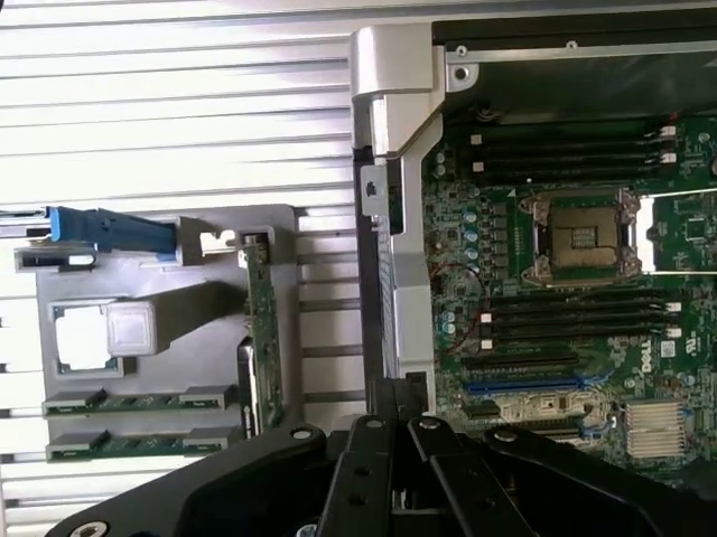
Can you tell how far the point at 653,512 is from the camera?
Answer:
roughly 7.7 cm
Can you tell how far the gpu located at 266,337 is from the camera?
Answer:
roughly 31.5 cm
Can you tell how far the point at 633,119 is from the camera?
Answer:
roughly 34.0 cm
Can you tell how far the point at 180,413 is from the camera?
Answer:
roughly 36.4 cm
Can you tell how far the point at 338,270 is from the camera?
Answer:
roughly 37.3 cm
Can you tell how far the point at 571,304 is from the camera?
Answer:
roughly 35.0 cm
